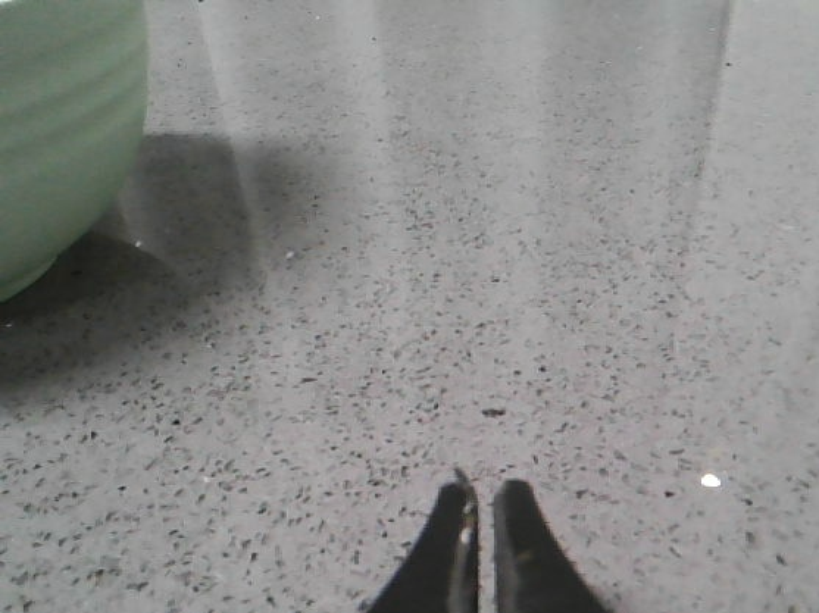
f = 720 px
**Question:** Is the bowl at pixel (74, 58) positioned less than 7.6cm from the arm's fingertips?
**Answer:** No.

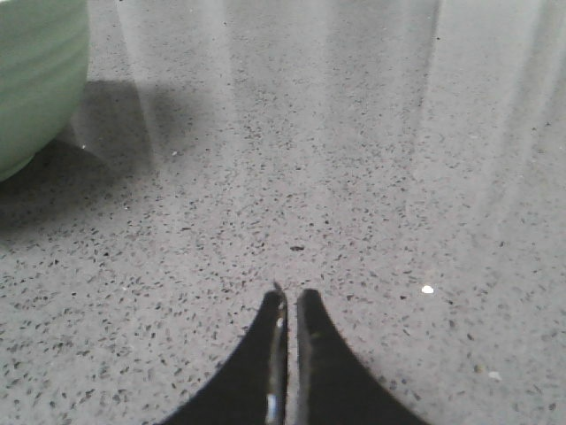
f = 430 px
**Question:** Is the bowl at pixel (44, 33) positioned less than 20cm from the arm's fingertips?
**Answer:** Yes.

